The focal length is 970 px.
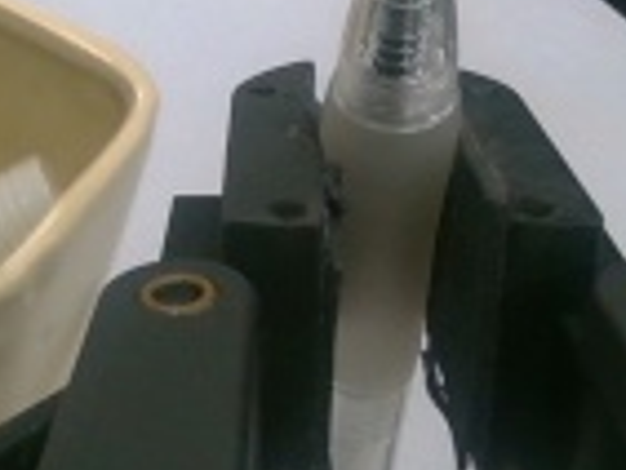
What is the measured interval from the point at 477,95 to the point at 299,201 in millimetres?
29

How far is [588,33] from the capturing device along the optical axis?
1.789ft

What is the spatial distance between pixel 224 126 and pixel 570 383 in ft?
0.997

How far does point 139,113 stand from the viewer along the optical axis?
0.190 metres

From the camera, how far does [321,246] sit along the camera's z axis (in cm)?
8.2

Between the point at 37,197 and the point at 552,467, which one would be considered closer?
the point at 552,467

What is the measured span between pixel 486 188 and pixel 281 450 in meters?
0.030

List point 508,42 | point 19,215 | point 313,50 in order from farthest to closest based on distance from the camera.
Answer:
point 508,42
point 313,50
point 19,215

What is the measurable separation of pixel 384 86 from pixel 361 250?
19 millimetres

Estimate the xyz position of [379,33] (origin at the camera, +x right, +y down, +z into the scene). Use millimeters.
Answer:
(6, -19, 88)

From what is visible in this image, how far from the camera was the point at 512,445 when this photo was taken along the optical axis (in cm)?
8.9

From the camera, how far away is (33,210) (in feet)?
0.667

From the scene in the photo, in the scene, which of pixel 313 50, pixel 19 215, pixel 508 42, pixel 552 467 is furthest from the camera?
pixel 508 42

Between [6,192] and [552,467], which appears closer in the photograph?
[552,467]

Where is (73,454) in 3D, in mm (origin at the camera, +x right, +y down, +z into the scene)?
(-14, 13, 58)

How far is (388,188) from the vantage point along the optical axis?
9.6cm

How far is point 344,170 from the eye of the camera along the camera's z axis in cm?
9.6

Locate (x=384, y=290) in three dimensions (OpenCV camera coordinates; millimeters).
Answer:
(7, 6, 105)

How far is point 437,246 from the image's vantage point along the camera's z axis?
101 millimetres

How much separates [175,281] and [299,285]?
1.2 cm

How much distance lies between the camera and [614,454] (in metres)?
0.076

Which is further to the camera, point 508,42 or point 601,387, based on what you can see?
point 508,42

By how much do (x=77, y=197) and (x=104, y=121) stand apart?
0.136 feet
